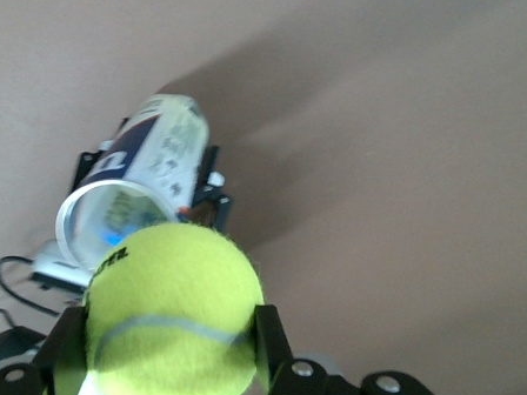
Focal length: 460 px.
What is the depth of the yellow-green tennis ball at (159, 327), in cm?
15.0
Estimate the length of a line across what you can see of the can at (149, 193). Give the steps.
Actual size ≈ 5.8 cm
Opposite edges: (101, 156), (177, 214)
Size in the image = √((177 - 101)² + (214 - 156)²) = 96 px
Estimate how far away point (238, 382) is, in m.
0.143
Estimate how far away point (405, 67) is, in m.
0.414
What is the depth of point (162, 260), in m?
0.151
